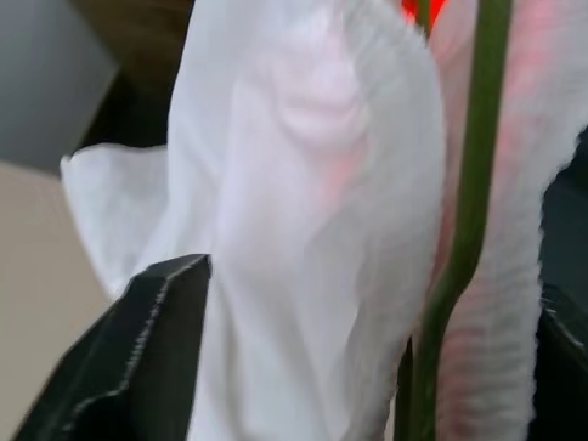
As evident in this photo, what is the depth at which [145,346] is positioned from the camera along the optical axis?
0.217ft

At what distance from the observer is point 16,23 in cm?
90.6

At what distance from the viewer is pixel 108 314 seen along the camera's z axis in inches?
2.86

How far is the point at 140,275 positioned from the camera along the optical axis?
8.3cm

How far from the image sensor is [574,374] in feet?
0.21

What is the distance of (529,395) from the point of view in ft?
0.23

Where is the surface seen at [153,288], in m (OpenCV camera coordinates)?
(-0.022, 0.011, 0.077)

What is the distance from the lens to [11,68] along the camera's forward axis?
911 millimetres

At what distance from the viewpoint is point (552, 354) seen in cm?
6.8

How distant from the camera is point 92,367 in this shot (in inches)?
2.47
